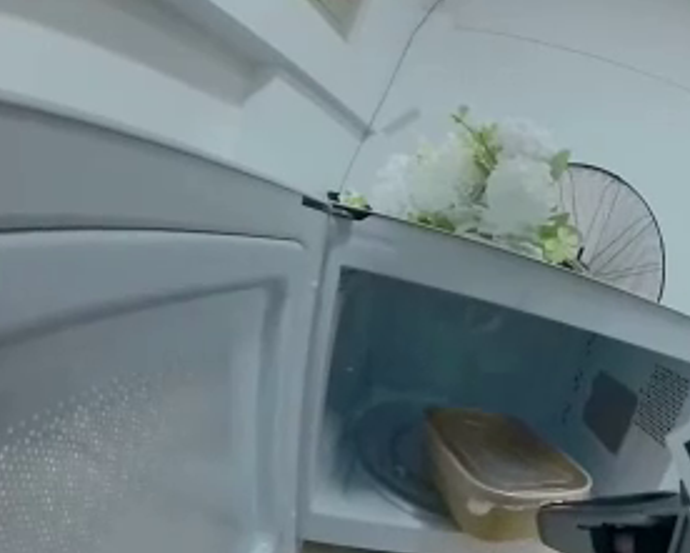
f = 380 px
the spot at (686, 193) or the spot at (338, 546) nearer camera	spot at (338, 546)
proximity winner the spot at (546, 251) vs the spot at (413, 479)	spot at (546, 251)
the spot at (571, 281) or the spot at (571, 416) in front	spot at (571, 281)
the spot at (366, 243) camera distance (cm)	24
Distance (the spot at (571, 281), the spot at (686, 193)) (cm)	171
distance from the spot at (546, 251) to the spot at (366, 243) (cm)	11
